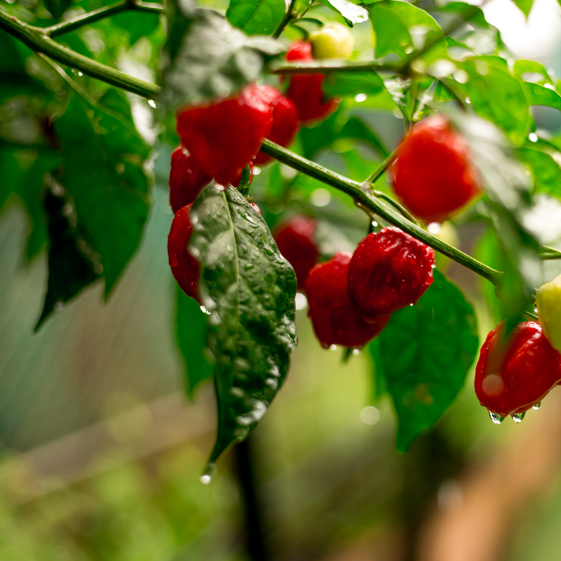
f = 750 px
Query: If you measured straight from the point at (538,375) to the glossy wet leaf at (242,308) with a ruler, what would you get? No need to be exact.
Result: My estimate is 125 mm.
Query: What's the depth of the glossy wet leaf at (242,308) in this frame? No need to be exact.
Result: Roughly 254 mm from the viewpoint.
Query: Looking at this photo, is the point at (514,375) farther from the camera than the point at (216,287)? Yes or no?
Result: yes
Query: depth from camera for the point at (538,375)
No need to be exact.
Result: About 305 mm from the camera.
Query: How far is the point at (216,287) away from the point at (514,375)? No need to be exact.
Result: Somewhere around 127 mm.
Query: For this image, determine the depth of the point at (186,268). No need to be exact.
Result: Estimated at 292 mm.
